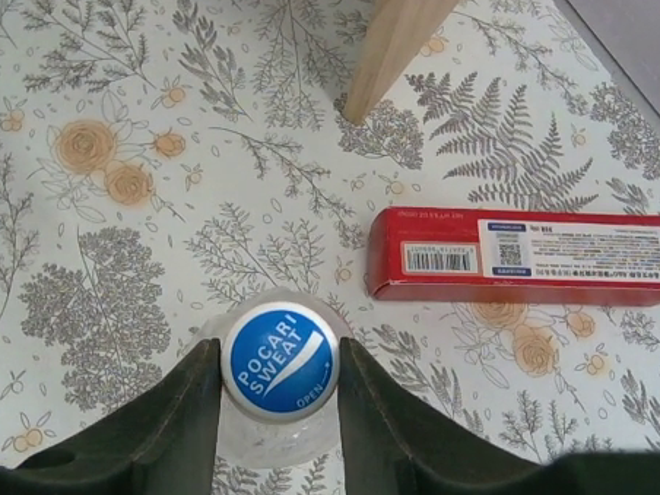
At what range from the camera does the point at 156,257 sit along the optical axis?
35.5cm

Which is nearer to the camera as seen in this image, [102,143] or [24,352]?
[24,352]

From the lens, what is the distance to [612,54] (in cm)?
46.4

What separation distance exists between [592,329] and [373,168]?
178mm

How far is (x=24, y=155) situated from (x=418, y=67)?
281mm

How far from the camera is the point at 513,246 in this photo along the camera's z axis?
1.144 feet

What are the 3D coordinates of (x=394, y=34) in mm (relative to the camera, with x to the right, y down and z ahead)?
(35, -116, 323)

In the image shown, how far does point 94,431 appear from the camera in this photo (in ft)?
0.276

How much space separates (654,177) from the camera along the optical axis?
0.430 metres

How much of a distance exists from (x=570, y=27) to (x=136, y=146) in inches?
13.37

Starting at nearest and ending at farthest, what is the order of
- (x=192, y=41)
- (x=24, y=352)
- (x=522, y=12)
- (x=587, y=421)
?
(x=24, y=352) < (x=587, y=421) < (x=192, y=41) < (x=522, y=12)

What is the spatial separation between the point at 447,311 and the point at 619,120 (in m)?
0.204

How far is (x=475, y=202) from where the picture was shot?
1.317 feet

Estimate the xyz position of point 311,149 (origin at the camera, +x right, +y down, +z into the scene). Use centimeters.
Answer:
(-1.3, -6.6, 39.6)

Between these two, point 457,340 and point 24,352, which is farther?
point 457,340

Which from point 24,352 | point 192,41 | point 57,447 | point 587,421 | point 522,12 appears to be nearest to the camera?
point 57,447

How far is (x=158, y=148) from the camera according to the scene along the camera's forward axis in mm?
379

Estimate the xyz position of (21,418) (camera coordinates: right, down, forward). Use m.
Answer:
(-0.179, 0.099, 0.313)

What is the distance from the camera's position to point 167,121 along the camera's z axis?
0.387 metres

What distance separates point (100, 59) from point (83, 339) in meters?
0.197

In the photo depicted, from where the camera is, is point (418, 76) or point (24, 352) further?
point (418, 76)

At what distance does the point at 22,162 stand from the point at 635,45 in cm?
45.1

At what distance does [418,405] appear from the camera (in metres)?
0.099
